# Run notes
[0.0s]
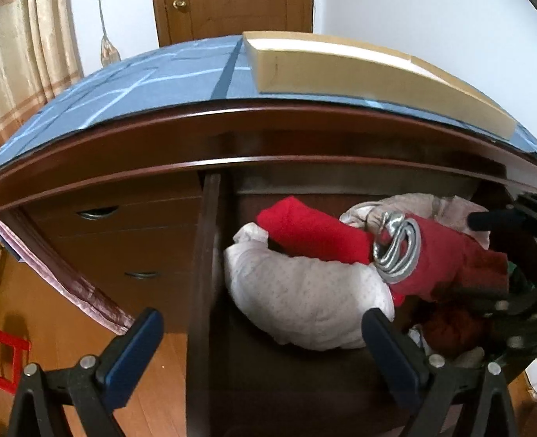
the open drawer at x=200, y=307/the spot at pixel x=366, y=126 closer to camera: The open drawer at x=200, y=307.
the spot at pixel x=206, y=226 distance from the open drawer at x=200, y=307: 61 millimeters.
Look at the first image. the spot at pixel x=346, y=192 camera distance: 267 millimeters.
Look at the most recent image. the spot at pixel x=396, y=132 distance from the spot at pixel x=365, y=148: 32 millimeters.
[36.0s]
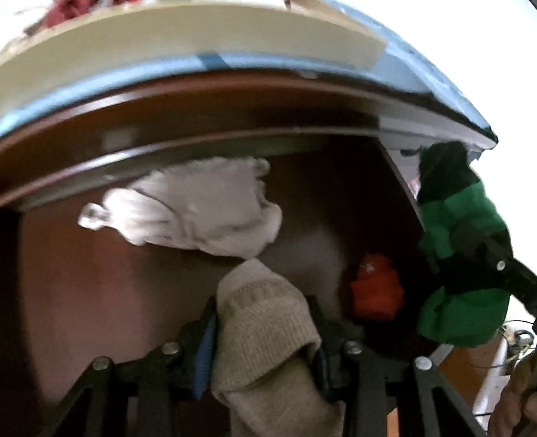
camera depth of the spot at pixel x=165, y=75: 94 millimeters.
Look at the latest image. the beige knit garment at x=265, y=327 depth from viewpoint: 83 millimeters.
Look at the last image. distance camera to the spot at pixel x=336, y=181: 271 millimeters.
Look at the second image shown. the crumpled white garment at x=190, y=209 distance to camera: 188 millimeters.
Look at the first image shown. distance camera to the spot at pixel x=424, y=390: 48 millimeters.
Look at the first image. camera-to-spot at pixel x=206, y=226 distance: 166 millimeters.
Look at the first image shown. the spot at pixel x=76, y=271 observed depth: 426 millimeters.
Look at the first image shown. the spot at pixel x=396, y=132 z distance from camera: 172 millimeters.
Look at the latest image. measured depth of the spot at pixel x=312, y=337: 79 millimeters.
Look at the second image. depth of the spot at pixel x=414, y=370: 57 millimeters.
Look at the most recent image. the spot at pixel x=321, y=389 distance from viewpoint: 64 millimeters.
